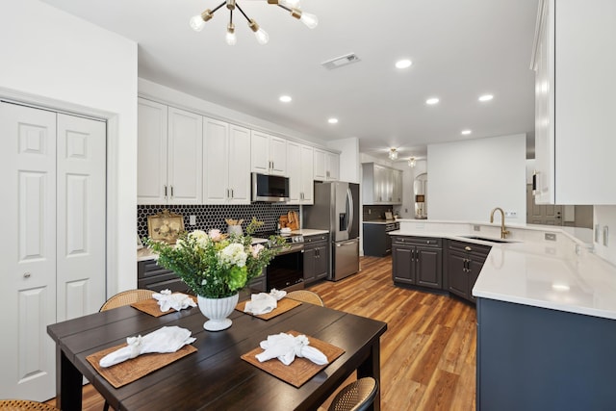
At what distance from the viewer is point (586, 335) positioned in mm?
1292

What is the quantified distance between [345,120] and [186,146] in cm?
248

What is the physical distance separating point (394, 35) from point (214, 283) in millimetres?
2250

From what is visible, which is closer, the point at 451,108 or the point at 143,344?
the point at 143,344

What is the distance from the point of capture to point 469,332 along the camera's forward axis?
300 cm

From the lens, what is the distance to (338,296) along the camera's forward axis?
164 inches

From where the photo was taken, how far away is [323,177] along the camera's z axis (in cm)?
536

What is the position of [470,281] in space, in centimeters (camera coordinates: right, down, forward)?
(206, 97, 367)

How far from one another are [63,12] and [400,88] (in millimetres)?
3047

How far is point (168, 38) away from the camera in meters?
2.35

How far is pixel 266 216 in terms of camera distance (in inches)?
183

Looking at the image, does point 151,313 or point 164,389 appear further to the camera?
point 151,313

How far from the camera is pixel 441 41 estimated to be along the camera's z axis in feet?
7.74

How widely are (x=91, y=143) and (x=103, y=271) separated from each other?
0.98m

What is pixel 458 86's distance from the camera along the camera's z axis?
3.24 metres

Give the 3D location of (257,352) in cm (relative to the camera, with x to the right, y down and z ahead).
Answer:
(-20, 58, 114)

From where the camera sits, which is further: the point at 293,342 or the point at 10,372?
the point at 10,372

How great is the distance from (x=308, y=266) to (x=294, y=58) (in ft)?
9.71

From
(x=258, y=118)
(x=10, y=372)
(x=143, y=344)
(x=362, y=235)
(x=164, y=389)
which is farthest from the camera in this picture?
(x=362, y=235)

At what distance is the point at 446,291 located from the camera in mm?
4184

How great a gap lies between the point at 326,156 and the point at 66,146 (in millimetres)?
3997

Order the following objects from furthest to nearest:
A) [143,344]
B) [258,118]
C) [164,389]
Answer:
[258,118]
[143,344]
[164,389]

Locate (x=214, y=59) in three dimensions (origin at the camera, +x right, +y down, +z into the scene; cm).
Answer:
(-87, -135, 267)
